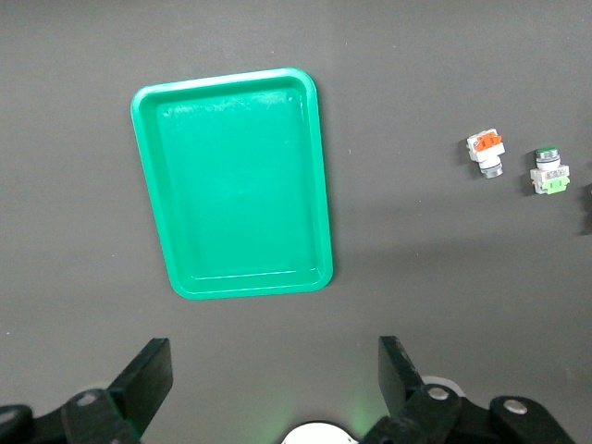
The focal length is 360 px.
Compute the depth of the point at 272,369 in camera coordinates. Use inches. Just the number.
25.7
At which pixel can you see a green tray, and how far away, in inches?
153,185, 21.2 in
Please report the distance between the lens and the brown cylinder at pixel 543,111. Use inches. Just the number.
no brown cylinder in view
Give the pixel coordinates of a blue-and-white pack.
blue-and-white pack not visible
